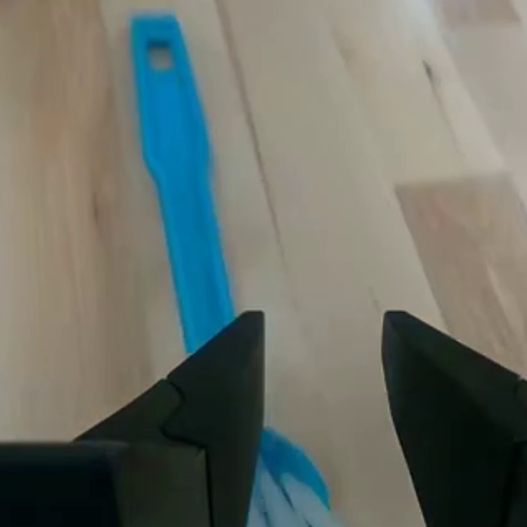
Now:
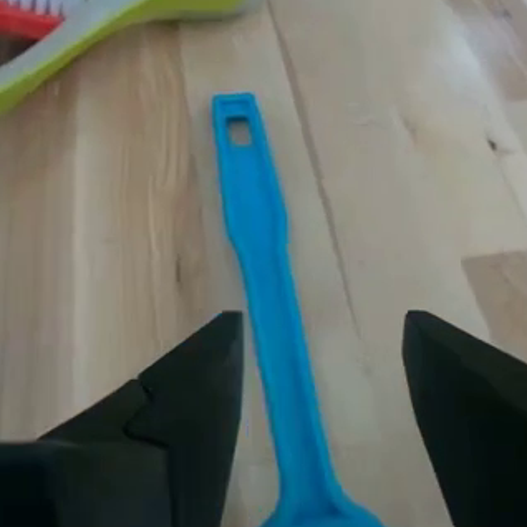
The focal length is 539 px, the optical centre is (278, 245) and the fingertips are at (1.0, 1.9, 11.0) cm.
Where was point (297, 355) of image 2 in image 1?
[217, 287]
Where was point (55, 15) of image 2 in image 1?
out of view
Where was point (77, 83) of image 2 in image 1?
out of view
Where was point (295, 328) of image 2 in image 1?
[216, 263]
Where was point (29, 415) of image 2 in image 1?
out of view
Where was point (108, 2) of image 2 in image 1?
out of view
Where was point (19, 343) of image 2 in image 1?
out of view
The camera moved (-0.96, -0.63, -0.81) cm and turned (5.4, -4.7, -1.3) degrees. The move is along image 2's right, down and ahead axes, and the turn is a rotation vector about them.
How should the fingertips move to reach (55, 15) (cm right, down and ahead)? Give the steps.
In image 1: out of view, so can't triangulate
Estimated depth ≈ 20.5 cm
Right of the camera = (x − centre x) × depth ÷ focal length = (55 − 278) × 20.5 ÷ 539 = -8.5 cm
Down from the camera = (y − centre y) × depth ÷ focal length = (15 − 245) × 20.5 ÷ 539 = -8.7 cm
Offset = (right, down, depth) − fingertips = (-8.5, -8.7, 20.5) − (1.0, 1.9, 11.0) = (-9.5, -10.6, 9.5) cm
Is that point where the fingertips would close? no
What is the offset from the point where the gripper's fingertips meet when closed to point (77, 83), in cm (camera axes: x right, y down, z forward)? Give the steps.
In image 1: out of view, so can't triangulate
Estimated depth ≈ 21.8 cm
Right of the camera = (x − centre x) × depth ÷ focal length = (77 − 278) × 21.8 ÷ 539 = -8.1 cm
Down from the camera = (y − centre y) × depth ÷ focal length = (83 − 245) × 21.8 ÷ 539 = -6.6 cm
Offset = (right, down, depth) − fingertips = (-8.1, -6.6, 21.8) − (1.0, 1.9, 11.0) = (-9.1, -8.5, 10.8) cm
Is that point where the fingertips would close? no
